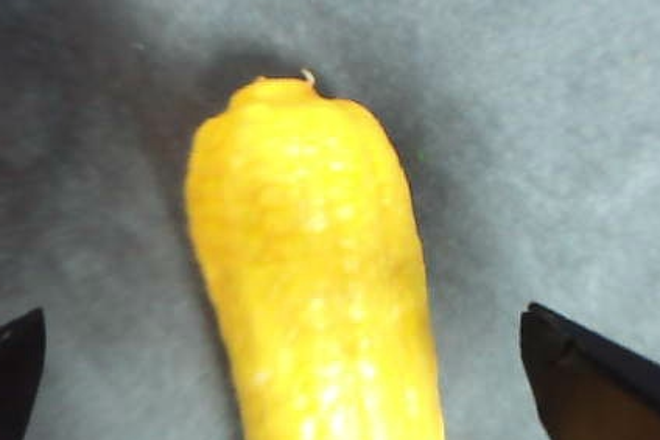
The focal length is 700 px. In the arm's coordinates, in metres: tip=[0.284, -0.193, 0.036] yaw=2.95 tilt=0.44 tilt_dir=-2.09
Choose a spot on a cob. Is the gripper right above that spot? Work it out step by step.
Cob: pixel (319, 327)
Going straight down, the gripper lands at: (285, 330)
Gap right in the picture ≈ 0.006 m
Gap up in the picture ≈ 0.002 m
Picture right, in the arm's axes = (cos(yaw), sin(yaw)) = (cos(2.95), sin(2.95)) = (-0.982, 0.190)
Picture up, in the arm's axes = (-sin(yaw), cos(yaw)) = (-0.190, -0.982)
Move = gap right * picture right + gap up * picture up = 0.006 * (-0.982, 0.190) + 0.002 * (-0.190, -0.982) = (-0.006, -0.001) m
New position = tip + move = (0.284, -0.193) + (-0.006, -0.001) = (0.278, -0.194) m
Distance to move = sqrt((-0.006)^2 + (-0.001)^2) = 0.006 m
Lined up (within 0.02 m)? 0.006 < 0.02, so yes
